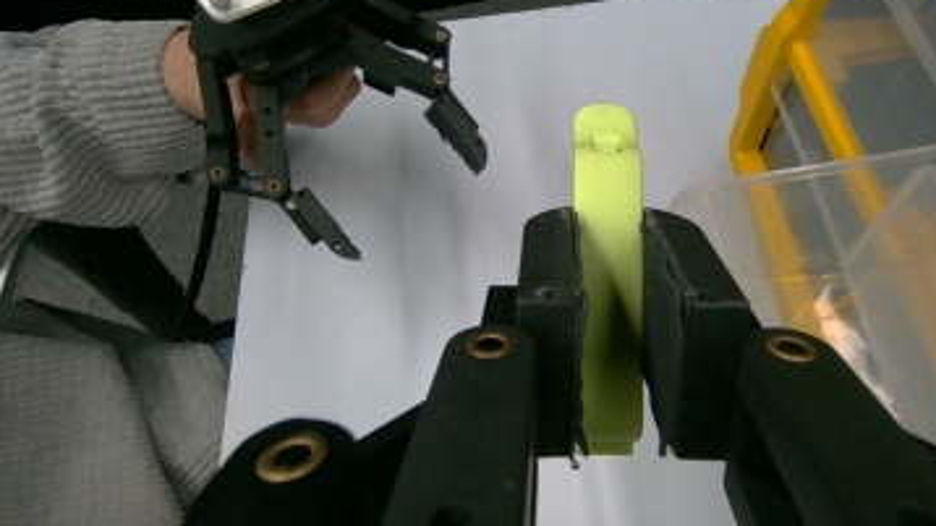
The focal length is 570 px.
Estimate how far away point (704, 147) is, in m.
0.409
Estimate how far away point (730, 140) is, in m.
0.381
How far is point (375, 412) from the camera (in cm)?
32.4
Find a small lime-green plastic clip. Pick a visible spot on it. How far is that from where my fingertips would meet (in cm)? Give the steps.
Where the fingertips would meet: at (595, 244), depth ≈ 11.2 cm
Small lime-green plastic clip: at (602, 367), depth ≈ 9.2 cm
Forward = object depth - fingertip depth = 9.2 - 11.2 = -2.0 cm
Right of the fingertips ≈ 0.0 cm
Down from the fingertips ≈ 1.9 cm
Distance = √(forward² + right² + down²) = √((-2.0)² + 0.0² + 1.9²) = 2.8 cm
